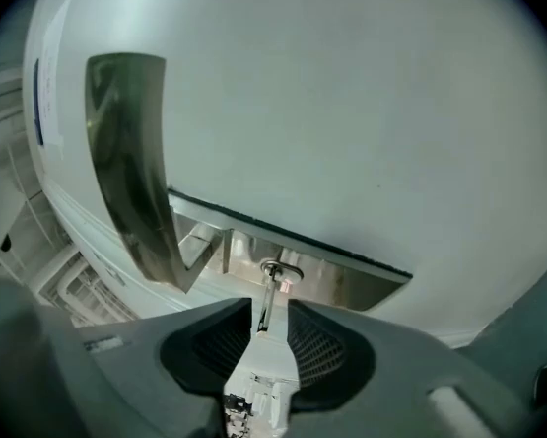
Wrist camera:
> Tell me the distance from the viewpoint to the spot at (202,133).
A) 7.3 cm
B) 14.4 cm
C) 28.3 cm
A
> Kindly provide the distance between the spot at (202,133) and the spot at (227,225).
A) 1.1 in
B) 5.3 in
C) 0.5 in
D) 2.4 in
D
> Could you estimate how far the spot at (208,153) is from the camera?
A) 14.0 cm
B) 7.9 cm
B
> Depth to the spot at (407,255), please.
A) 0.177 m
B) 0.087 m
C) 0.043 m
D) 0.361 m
B
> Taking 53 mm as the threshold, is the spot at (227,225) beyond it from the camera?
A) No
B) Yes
B
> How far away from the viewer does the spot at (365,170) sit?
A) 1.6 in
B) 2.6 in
B
